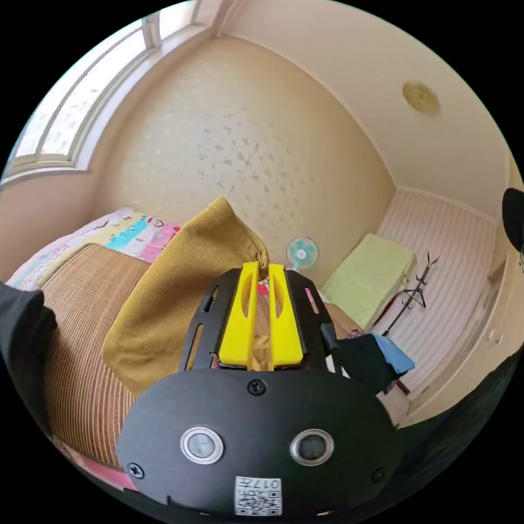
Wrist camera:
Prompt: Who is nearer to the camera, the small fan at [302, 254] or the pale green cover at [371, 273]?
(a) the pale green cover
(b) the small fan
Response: b

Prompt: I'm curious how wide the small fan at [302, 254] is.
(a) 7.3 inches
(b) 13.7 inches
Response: b

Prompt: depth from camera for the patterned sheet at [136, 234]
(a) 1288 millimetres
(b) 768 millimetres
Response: b

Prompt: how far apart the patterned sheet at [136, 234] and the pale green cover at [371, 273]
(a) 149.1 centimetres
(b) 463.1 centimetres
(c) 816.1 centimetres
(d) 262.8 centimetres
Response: d

